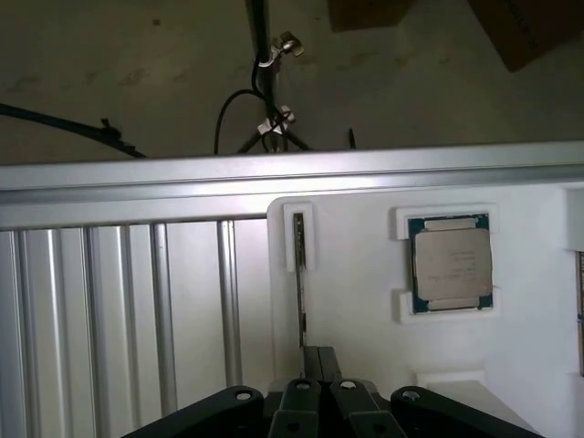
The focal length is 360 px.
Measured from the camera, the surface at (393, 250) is 21 cm away.
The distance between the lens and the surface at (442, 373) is 21 cm.
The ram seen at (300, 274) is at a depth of 18 cm.
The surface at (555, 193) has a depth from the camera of 21 cm.
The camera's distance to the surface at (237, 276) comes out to 21 cm.
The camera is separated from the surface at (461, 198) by 21 cm.
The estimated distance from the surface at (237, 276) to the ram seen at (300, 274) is 5 cm.
